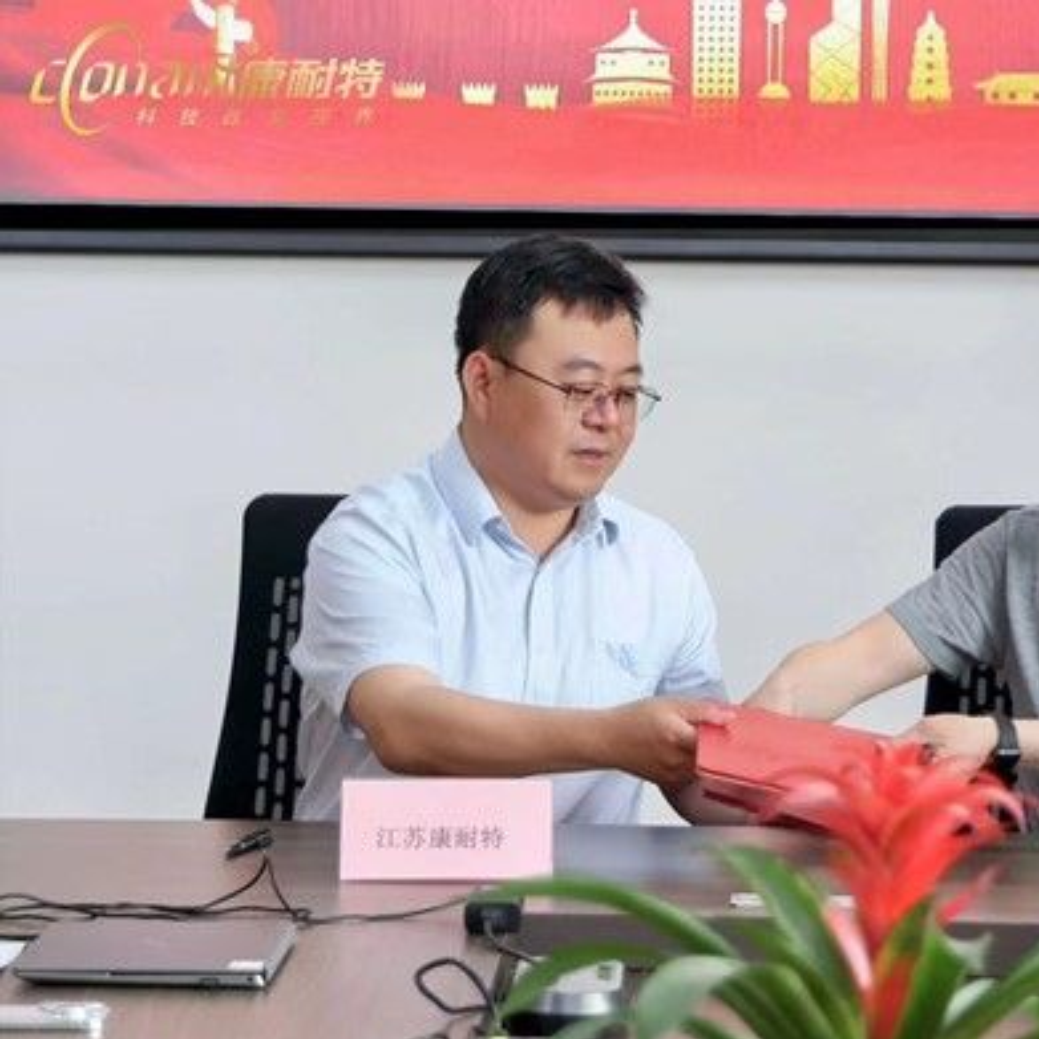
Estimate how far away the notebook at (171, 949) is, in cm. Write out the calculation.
Opposite edges: (21, 952), (291, 952)
Real span ≈ 22.5 cm
Span in pixels = 291 - 21 = 270 px
Focal length ≈ 2650 px
Depth = focal length · real span / span in pixels = 2650 · 22.5 / 270 = 220.8 cm
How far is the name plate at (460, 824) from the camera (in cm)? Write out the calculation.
Opposite edges: (339, 830), (555, 830)
Real span ≈ 20.5 cm
Span in pixels = 555 - 339 = 216 px
Depth = focal length · real span / span in pixels = 2650 · 20.5 / 216 = 251.5 cm
